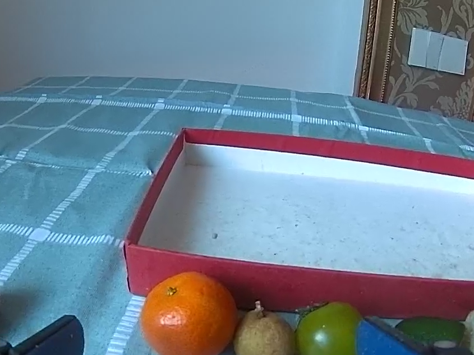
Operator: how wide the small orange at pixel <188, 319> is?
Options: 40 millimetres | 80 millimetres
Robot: 40 millimetres
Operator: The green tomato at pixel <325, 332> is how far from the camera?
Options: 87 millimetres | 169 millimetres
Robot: 169 millimetres
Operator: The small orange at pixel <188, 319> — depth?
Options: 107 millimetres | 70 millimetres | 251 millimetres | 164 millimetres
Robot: 164 millimetres
